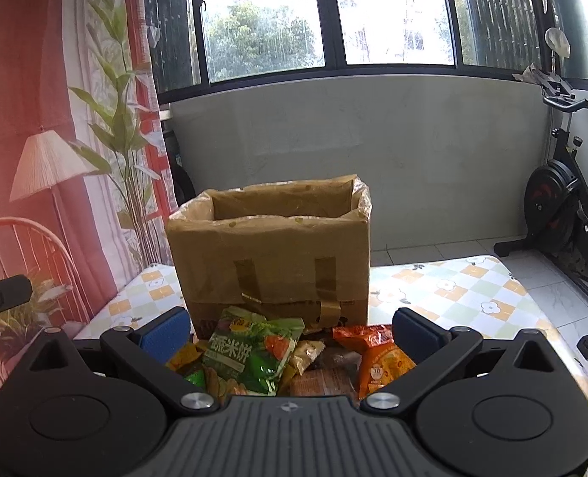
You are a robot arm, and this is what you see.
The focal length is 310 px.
Which has more distance from the camera: pixel [345, 243] or pixel [320, 115]? pixel [320, 115]
camera to pixel [382, 49] distance pls
In meters, please. 1.49 meters
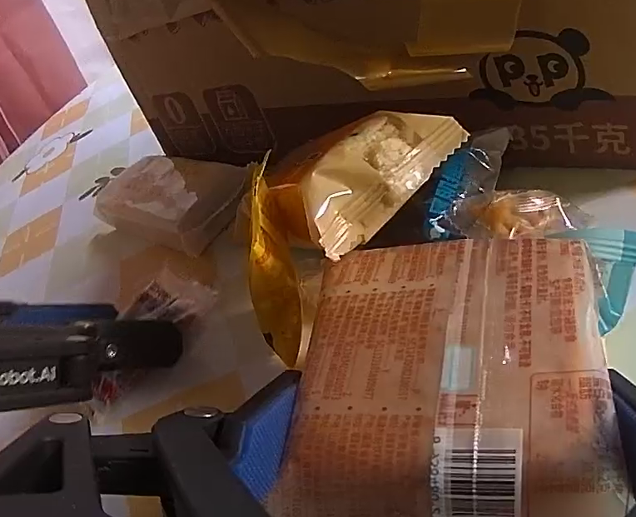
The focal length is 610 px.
Which has more distance from the camera: pixel [315, 500] or pixel [342, 207]? pixel [342, 207]
camera to pixel [606, 116] distance pls
In meters, please. 0.22 meters
